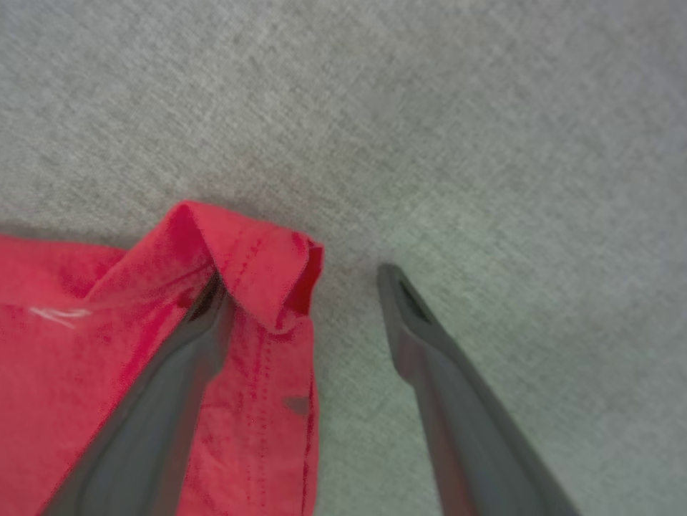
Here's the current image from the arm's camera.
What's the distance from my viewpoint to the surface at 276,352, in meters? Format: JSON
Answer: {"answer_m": 0.100}
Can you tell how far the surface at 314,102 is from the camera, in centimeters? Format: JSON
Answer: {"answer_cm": 8.8}
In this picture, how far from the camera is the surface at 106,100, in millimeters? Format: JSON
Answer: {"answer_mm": 79}
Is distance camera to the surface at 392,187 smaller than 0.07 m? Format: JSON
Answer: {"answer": false}
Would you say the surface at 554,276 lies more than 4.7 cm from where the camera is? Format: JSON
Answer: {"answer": true}
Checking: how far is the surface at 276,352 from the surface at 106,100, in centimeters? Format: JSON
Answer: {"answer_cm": 8.0}
